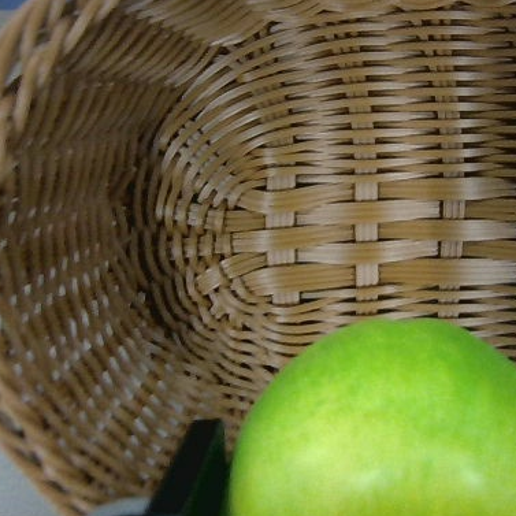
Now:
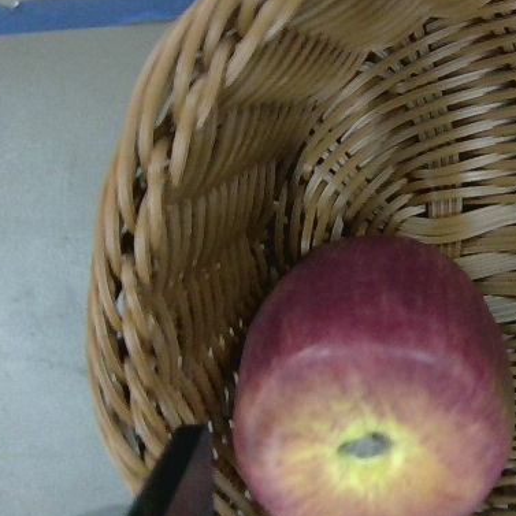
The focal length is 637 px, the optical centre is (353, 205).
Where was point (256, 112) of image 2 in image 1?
[108, 84]
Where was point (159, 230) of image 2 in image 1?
[4, 169]
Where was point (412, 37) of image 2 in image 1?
[257, 36]
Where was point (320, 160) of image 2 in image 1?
[176, 135]
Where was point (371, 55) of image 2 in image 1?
[222, 48]
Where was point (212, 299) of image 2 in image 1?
[65, 242]
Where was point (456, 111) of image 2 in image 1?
[292, 100]
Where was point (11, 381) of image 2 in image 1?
out of view
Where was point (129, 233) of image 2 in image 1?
out of view
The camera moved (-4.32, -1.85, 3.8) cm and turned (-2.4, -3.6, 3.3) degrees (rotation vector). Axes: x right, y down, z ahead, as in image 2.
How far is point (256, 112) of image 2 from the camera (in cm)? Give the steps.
In image 1: (108, 84)
Lens distortion: small
Without the rotation = (108, 84) rotated by (2.4, 3.6, -3.3) degrees = (144, 72)
Disparity in x = 144 - 256 = -112 px
Pixels from centre = 144 - 353 = -209 px
Depth = (focal length · move right - pixels from centre · move ahead) / disparity = (637 · (-4.32) - (-209) · 3.8) / (-112) = (-2751.84 - (-794.2)) / (-112) = -1957.64 / (-112) = 17.5 cm
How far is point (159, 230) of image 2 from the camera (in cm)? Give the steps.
In image 1: (4, 169)
Lens distortion: small
Without the rotation = (4, 169) rotated by (2.4, 3.6, -3.3) degrees = (51, 162)
Disparity in x = 51 - 159 = -108 px
Pixels from centre = 51 - 353 = -302 px
Depth = (focal length · move right - pixels from centre · move ahead) / disparity = (637 · (-4.32) - (-302) · 3.8) / (-108) = (-2751.84 - (-1147.6)) / (-108) = -1604.24 / (-108) = 14.9 cm
